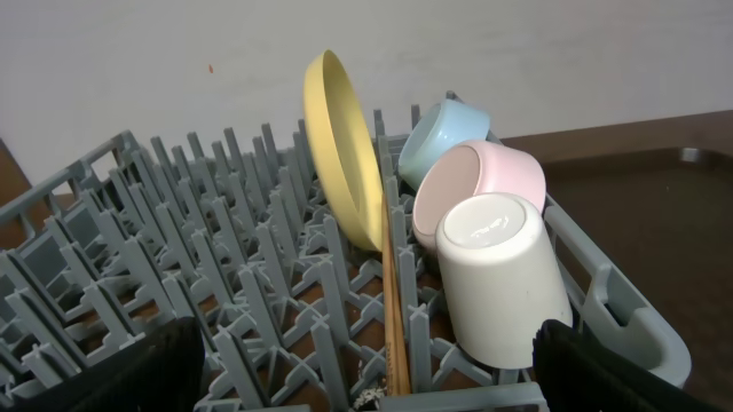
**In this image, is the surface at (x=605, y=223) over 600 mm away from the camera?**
Nope

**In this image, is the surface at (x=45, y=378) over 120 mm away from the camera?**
Yep

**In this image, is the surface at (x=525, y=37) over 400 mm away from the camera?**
Yep

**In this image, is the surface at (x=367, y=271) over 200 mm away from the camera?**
Yep

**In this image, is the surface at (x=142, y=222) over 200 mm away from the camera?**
Yep

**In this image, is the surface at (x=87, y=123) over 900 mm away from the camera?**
Nope

